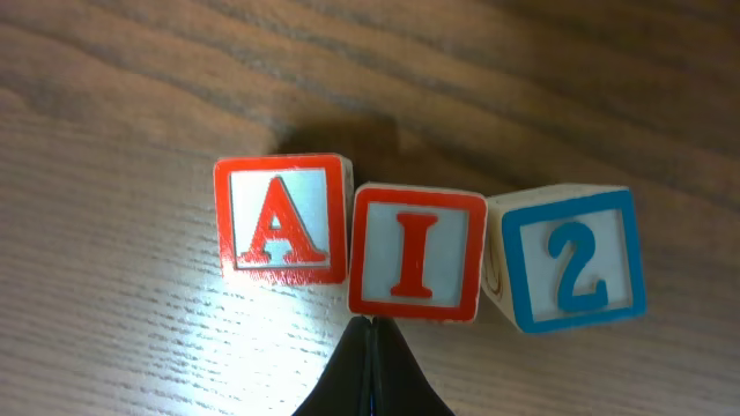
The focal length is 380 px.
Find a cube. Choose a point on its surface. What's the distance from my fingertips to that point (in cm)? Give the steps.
Where the fingertips would meet: at (365, 344), depth ≈ 9.5 cm
Cube: at (283, 194), depth ≈ 8.5 cm
Ahead = object depth - fingertip depth = 8.5 - 9.5 = -1.0 cm
Right of the fingertips ≈ -1.8 cm
Down from the fingertips ≈ -3.7 cm
Total distance = sqrt(ahead^2 + right^2 + down^2) = sqrt((-1.0)^2 + (-1.8)^2 + (-3.7)^2) = 4.2 cm
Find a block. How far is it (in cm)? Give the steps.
Position in the image: (417, 224)
Edges: (411, 316), (422, 187)
Apparent span = sqrt((422 - 411)^2 + (316 - 187)^2) = 129 px
Actual span ≈ 3.0 cm
Depth = focal length * actual span / apparent span = 380 * 3.0 / 129 = 8.8 cm
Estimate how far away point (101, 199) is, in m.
0.118
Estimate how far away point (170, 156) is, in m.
0.116
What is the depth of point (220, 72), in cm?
11.3
